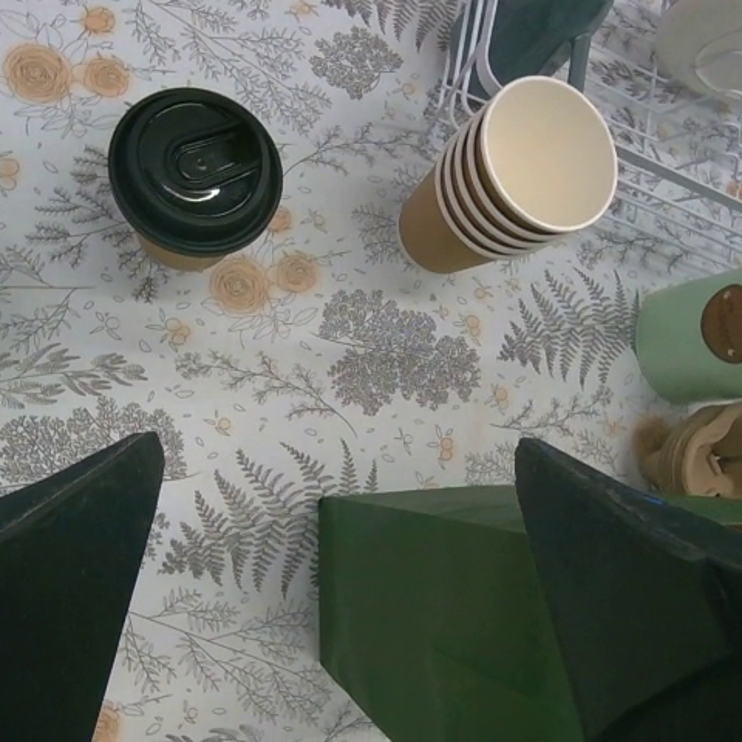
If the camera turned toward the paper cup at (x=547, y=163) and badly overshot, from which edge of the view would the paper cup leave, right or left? Left.
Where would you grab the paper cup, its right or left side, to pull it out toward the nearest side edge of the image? Right.
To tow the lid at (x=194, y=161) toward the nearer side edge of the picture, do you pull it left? Yes.
